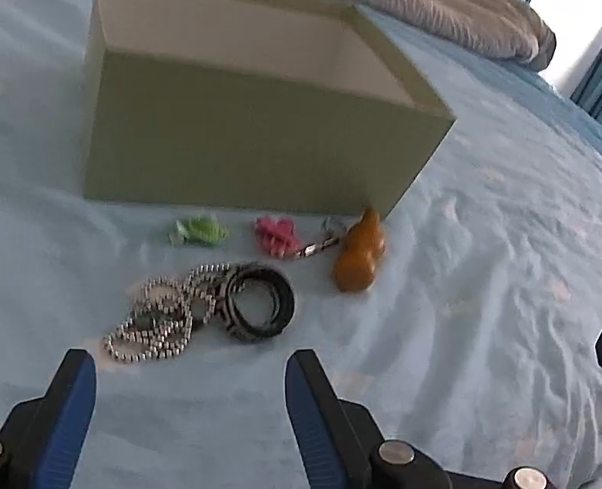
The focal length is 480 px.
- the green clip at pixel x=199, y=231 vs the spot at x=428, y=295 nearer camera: The green clip at pixel x=199, y=231
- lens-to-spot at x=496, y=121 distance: 26.7 in
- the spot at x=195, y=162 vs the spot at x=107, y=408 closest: The spot at x=107, y=408
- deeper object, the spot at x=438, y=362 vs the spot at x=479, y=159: The spot at x=479, y=159
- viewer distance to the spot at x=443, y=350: 12.1 in
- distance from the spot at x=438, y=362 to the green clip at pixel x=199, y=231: 6.9 in
